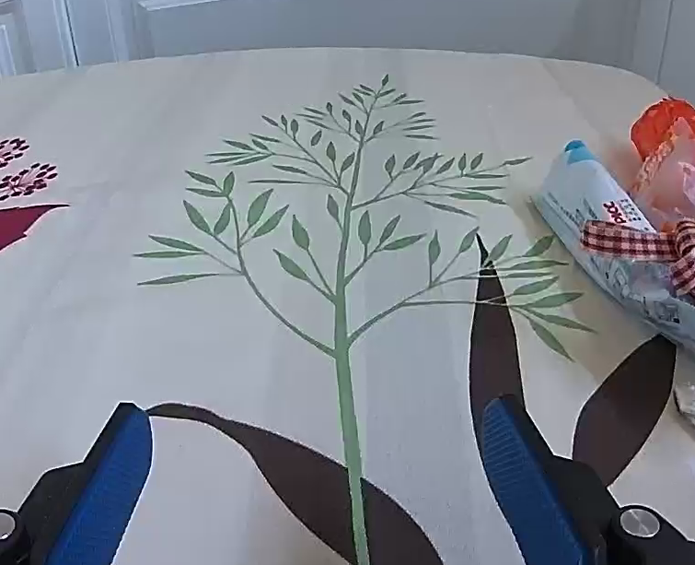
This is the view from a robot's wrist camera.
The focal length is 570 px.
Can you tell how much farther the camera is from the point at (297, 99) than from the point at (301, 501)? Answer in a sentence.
I'd say 21.9 centimetres.

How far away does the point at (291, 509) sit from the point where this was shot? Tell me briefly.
Somewhere near 14.6 centimetres.

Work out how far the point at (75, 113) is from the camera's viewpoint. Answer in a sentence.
That's 36.8 centimetres.

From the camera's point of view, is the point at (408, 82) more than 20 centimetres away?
Yes

